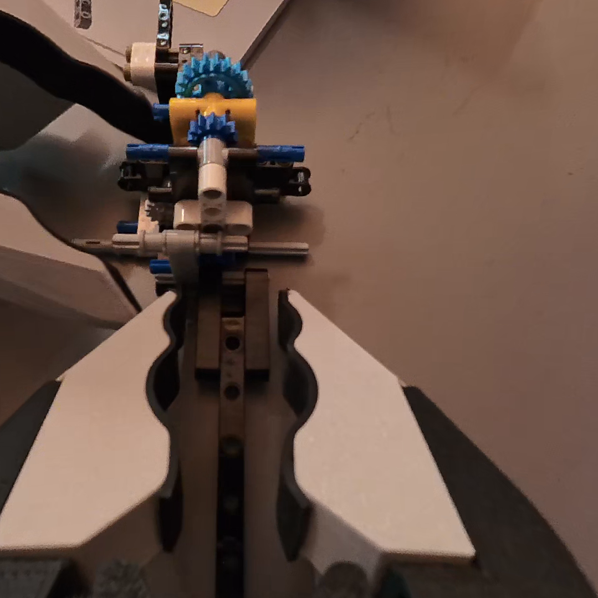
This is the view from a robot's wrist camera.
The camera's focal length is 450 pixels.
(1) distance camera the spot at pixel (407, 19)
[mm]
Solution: Roughly 232 millimetres from the viewpoint.
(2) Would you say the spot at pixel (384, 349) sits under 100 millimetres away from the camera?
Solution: no
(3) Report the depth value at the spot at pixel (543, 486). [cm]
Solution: About 15.5 centimetres.
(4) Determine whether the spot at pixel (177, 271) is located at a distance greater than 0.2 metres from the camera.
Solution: no
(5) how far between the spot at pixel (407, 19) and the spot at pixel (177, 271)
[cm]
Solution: Estimated: 17.6 centimetres.
